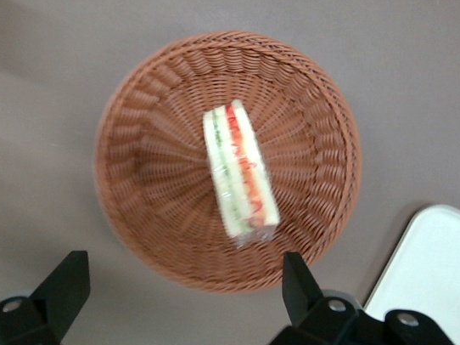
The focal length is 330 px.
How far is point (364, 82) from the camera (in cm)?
39.4
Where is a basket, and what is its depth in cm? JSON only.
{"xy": [153, 172], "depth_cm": 41.0}
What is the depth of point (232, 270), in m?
0.40
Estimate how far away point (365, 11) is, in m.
0.38
